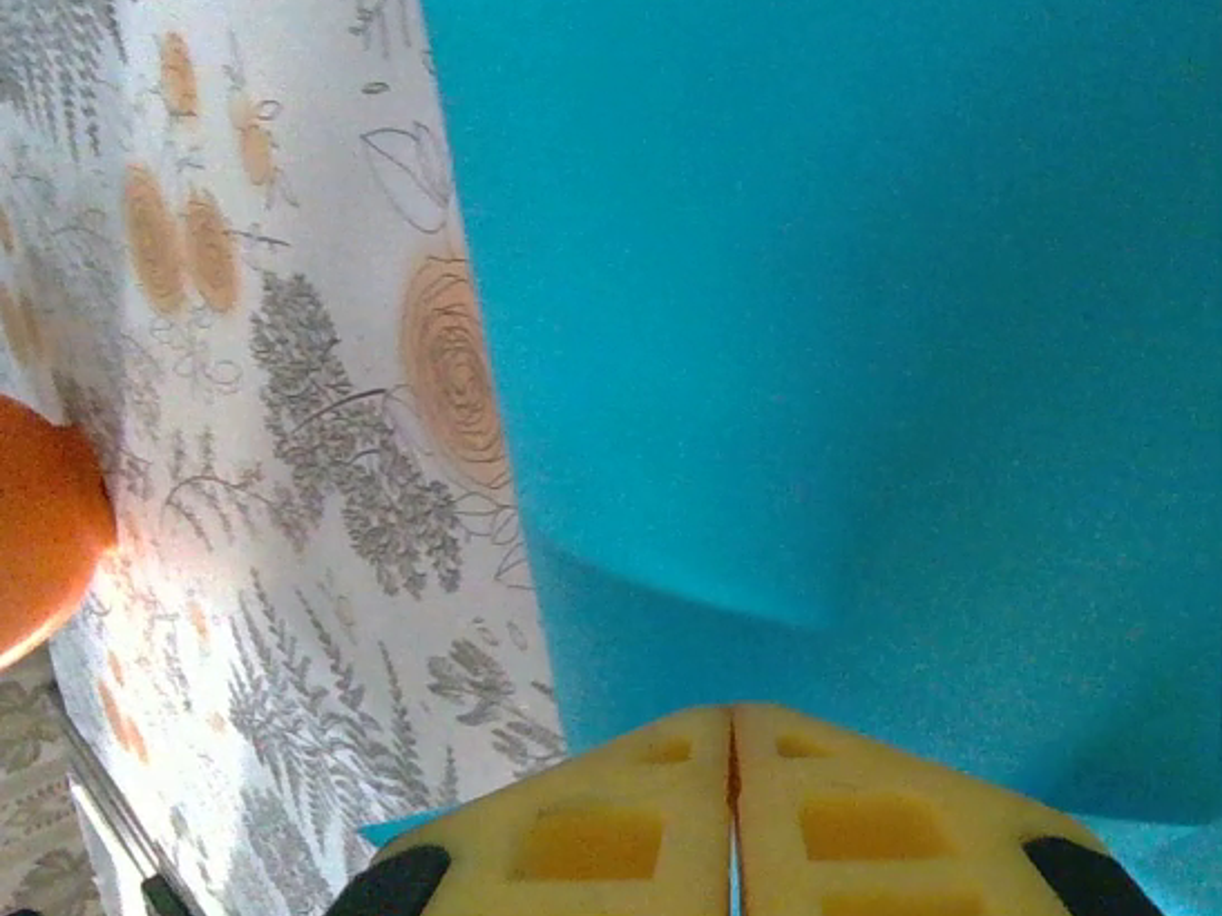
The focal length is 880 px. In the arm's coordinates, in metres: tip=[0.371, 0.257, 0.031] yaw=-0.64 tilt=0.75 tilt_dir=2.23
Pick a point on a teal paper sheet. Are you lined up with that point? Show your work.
Teal paper sheet: at (841, 166)
Where the gripper would land if lowered vertically: (825, 679)
Error right in the picture ~ 0.002 m
Error up in the picture ~ 0.059 m
Picture right, in the arm's axes = (cos(yaw), sin(yaw)) = (cos(-0.64), sin(-0.64)) = (0.802, -0.597)
Picture up, in the arm's axes = (-sin(yaw), cos(yaw)) = (0.597, 0.802)
Move = error right * picture right + error up * picture up = 0.002 * (0.802, -0.597) + 0.059 * (0.597, 0.802) = (0.037, 0.046) m
Goal = tip + move = (0.371, 0.257) + (0.037, 0.046) = (0.408, 0.303) m
Length of the move = sqrt(0.037**2 + 0.046**2) = 0.059 m
Lined up (within 0.02 m)? 0.059 >= 0.02, so no
